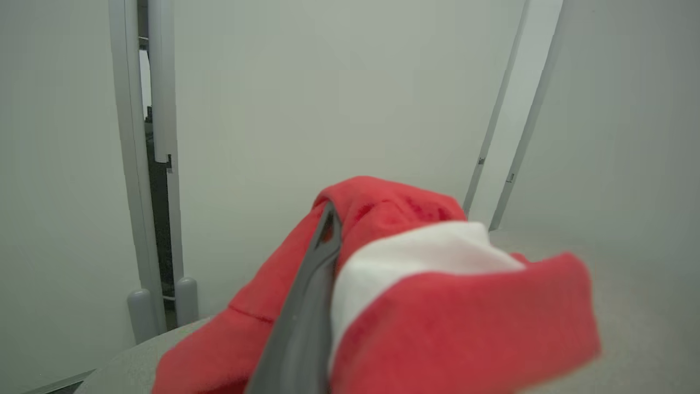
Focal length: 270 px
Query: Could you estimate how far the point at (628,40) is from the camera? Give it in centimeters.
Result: approx. 66 centimeters
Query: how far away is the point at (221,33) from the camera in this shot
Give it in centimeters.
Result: approx. 41 centimeters
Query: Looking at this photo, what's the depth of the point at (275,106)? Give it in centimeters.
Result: approx. 50 centimeters
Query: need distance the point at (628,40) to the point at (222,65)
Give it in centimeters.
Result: approx. 100 centimeters
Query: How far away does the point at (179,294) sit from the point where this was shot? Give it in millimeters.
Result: approx. 531 millimeters
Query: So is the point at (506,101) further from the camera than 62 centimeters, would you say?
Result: yes
